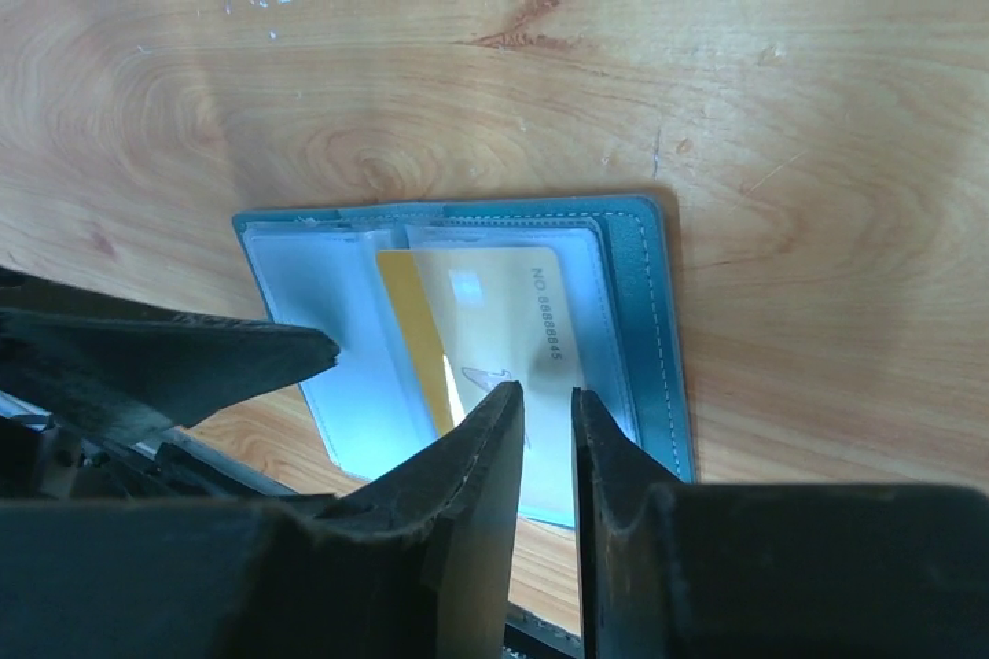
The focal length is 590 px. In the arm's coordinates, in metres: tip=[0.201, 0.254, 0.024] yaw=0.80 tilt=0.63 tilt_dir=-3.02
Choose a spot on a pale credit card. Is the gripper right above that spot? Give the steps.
Pale credit card: pixel (480, 301)
Going straight down, the gripper lands at: (556, 387)
Gap right in the picture ≈ -0.022 m
Gap up in the picture ≈ 0.021 m
Picture right, in the arm's axes = (cos(yaw), sin(yaw)) = (cos(0.80), sin(0.80)) = (0.697, 0.717)
Picture up, in the arm's axes = (-sin(yaw), cos(yaw)) = (-0.717, 0.697)
Move = gap right * picture right + gap up * picture up = -0.022 * (0.697, 0.717) + 0.021 * (-0.717, 0.697) = (-0.030, -0.001) m
Goal = tip + move = (0.201, 0.254) + (-0.030, -0.001) = (0.171, 0.253) m
Length of the move = sqrt((-0.030)^2 + (-0.001)^2) = 0.030 m
Lined up (within 0.02 m)? 0.030 >= 0.02, so no
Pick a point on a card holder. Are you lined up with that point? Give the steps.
Card holder: pixel (371, 273)
Going straight down, the gripper lands at: (556, 387)
Gap right in the picture ≈ -0.061 m
Gap up in the picture ≈ 0.020 m
Picture right, in the arm's axes = (cos(yaw), sin(yaw)) = (cos(0.80), sin(0.80)) = (0.697, 0.717)
Picture up, in the arm's axes = (-sin(yaw), cos(yaw)) = (-0.717, 0.697)
Move = gap right * picture right + gap up * picture up = -0.061 * (0.697, 0.717) + 0.020 * (-0.717, 0.697) = (-0.057, -0.030) m
Goal = tip + move = (0.201, 0.254) + (-0.057, -0.030) = (0.144, 0.224) m
Length of the move = sqrt((-0.057)^2 + (-0.030)^2) = 0.064 m
Lined up (within 0.02 m)? 0.064 >= 0.02, so no
